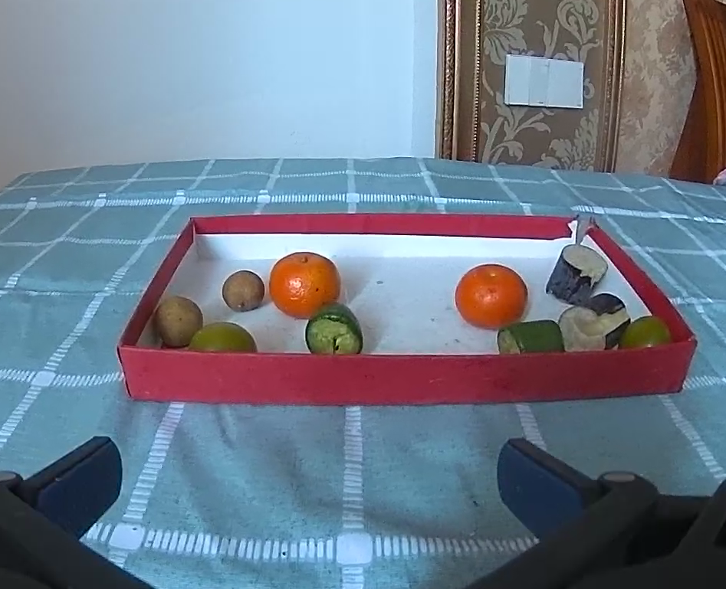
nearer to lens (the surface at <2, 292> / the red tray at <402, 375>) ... the red tray at <402, 375>
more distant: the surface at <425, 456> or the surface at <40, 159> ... the surface at <40, 159>
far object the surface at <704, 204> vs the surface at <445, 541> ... the surface at <704, 204>
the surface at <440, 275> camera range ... 16.5 inches
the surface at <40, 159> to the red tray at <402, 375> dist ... 32.9 inches
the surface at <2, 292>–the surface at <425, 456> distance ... 13.4 inches
